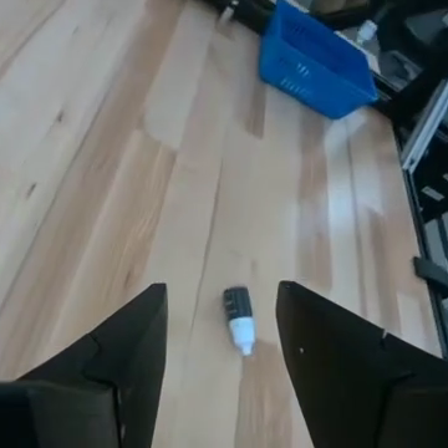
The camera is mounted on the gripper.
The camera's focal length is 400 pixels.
Operator: Is the small bottle at pixel (235, 294) to the gripper's left or to its right?
Robot: Right, judging by the image.
Operator: left/right + up/down from the gripper axis to the blue bin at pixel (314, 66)
Robot: Shift it 135 millimeters right and 73 millimeters up.
Operator: In the direction the gripper is pointing, how far off is the blue bin?
Robot: Approximately 417 millimeters.
